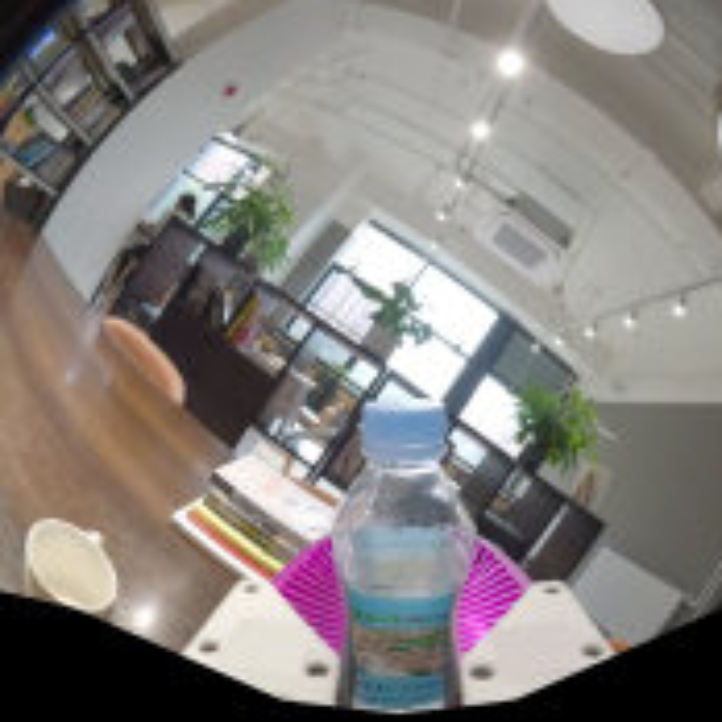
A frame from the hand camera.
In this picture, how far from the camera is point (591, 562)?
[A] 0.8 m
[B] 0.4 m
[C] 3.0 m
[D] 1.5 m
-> [C]
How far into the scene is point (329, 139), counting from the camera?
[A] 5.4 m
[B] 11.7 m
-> [A]
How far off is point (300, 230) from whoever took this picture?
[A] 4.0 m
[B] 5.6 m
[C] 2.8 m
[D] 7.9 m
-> [B]
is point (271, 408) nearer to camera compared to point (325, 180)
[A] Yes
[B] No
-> [A]
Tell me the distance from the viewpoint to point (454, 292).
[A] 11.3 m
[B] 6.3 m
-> [B]
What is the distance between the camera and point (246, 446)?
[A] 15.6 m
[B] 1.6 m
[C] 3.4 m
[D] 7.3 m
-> [B]
